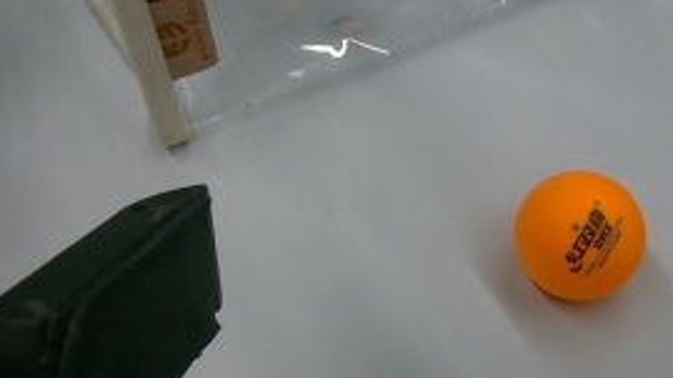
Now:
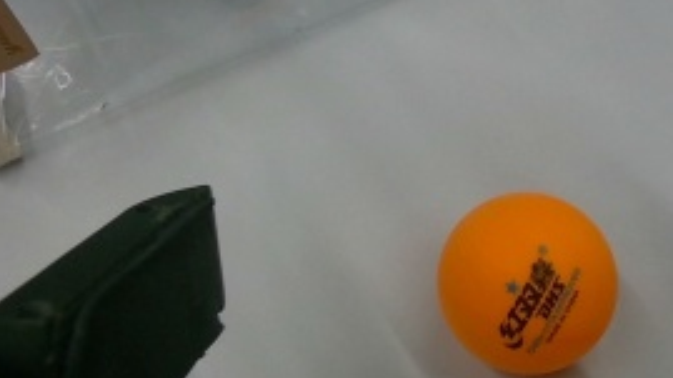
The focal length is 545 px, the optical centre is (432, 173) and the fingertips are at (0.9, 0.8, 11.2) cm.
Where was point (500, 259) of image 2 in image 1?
[565, 210]
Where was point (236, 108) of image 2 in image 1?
[346, 111]
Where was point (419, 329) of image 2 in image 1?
[494, 268]
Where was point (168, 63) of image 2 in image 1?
[293, 75]
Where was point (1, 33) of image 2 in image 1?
[202, 45]
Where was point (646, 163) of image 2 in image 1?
[664, 166]
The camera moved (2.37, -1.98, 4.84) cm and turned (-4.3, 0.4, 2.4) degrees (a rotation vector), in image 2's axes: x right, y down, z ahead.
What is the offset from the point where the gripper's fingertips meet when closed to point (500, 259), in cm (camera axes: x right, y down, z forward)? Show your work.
In image 1: (565, 210)
Lens distortion: small
Corrected for the turn = (565, 210) rotated by (4.3, -0.4, -2.4) degrees = (561, 164)
Shift in y = 164 − 259 = -95 px
Pixels from centre = 164 − 173 = -9 px
Depth = (focal length × move down − pixels from centre × move ahead) ÷ shift = (545 × (-1.98) − (-9) × 4.84) ÷ (-95) = (-1079.1 − (-43.56)) ÷ (-95) = -1035.54 ÷ (-95) = 10.9 cm
Right of the camera = (x − centre x) × depth ÷ focal length = (500 − 432) × 10.9 ÷ 545 = 1.4 cm
Down from the camera = (y − centre y) × depth ÷ focal length = (259 − 173) × 10.9 ÷ 545 = 1.7 cm
From the fingertips = (right, down, depth) − fingertips = (1.4, 1.7, 10.9) − (0.9, 0.8, 11.2) = (0.5, 0.9, -0.3) cm
Would the fingertips close on that exact spot? yes
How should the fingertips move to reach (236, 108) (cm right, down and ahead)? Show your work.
In image 1: (346, 111)
Lens distortion: small
Corrected for the turn = (346, 111) rotated by (4.3, -0.4, -2.4) degrees = (338, 73)
Shift in x = 338 − 236 = 102 px
Pixels from centre = 338 − 432 = -94 px
Depth = (focal length × move right − pixels from centre × move ahead) ÷ shift = (545 × 2.37 − (-94) × 4.84) ÷ 102 = (1291.65 − (-454.96)) ÷ 102 = 1746.61 ÷ 102 = 17.1 cm
Right of the camera = (x − centre x) × depth ÷ focal length = (236 − 432) × 17.1 ÷ 545 = -6.1 cm
Down from the camera = (y − centre y) × depth ÷ focal length = (108 − 173) × 17.1 ÷ 545 = -2.0 cm
From the fingertips = (right, down, depth) − fingertips = (-6.1, -2.0, 17.1) − (0.9, 0.8, 11.2) = (-7.0, -2.8, 5.9) cm
Would the fingertips close on that exact spot? no
